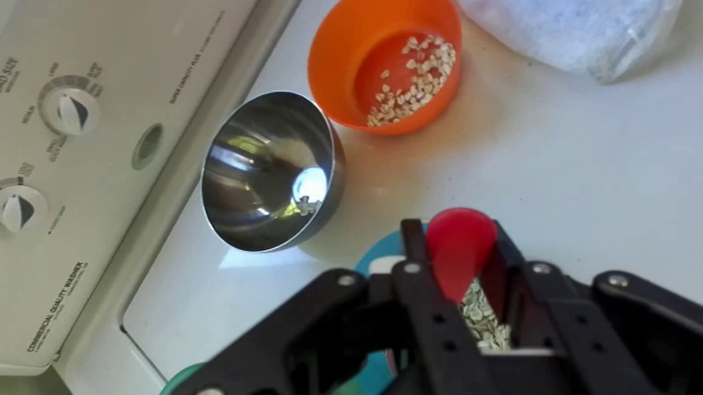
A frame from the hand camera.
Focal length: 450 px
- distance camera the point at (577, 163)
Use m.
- 0.293 m
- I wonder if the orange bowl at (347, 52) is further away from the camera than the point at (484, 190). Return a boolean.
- True
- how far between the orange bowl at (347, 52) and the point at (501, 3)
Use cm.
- 12.3 cm
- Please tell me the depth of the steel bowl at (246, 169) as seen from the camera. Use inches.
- 14.3 in
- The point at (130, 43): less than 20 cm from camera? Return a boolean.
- False
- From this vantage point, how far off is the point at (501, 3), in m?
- 0.322 m
